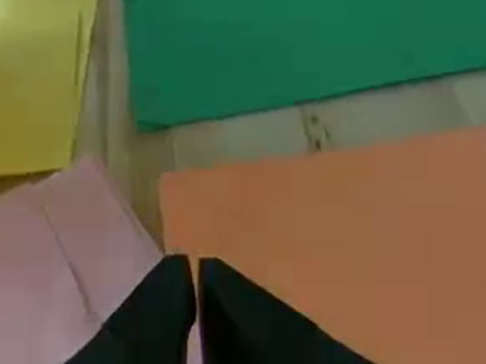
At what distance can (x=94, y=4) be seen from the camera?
0.461m

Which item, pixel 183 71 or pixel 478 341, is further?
pixel 183 71

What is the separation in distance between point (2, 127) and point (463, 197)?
0.992ft

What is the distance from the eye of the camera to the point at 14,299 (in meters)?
0.289

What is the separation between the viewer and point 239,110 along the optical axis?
1.215ft

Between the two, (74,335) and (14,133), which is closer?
(74,335)

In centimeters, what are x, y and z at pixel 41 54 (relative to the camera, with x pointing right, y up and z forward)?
(-16.6, 10.6, 42.5)

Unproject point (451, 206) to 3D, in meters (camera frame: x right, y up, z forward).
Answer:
(0.110, -0.013, 0.319)

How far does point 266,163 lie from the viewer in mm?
344

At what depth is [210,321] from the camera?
8.9 centimetres

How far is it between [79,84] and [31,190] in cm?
10.2

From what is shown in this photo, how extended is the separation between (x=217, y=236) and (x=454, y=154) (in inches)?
5.74

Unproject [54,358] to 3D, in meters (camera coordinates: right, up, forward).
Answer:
(-0.098, -0.092, 0.268)

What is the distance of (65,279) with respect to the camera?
297 millimetres

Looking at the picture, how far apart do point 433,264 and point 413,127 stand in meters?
0.096

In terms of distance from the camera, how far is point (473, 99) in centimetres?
36.8

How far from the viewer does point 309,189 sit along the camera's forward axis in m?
0.329

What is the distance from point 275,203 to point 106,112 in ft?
0.464

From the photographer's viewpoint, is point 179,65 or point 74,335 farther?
point 179,65

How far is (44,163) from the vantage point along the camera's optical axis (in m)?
0.352
